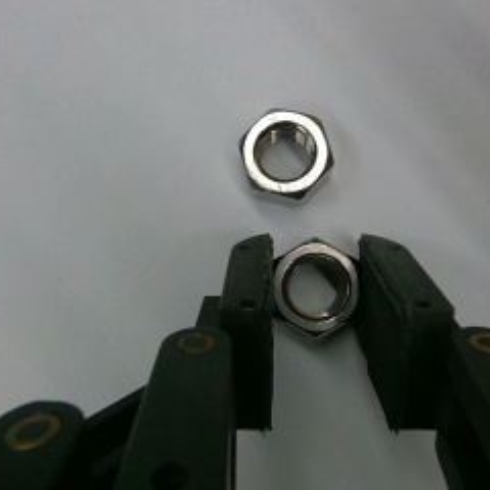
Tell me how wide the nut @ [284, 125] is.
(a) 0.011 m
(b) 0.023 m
b
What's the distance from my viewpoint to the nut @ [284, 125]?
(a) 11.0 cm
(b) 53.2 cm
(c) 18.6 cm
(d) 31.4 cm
a
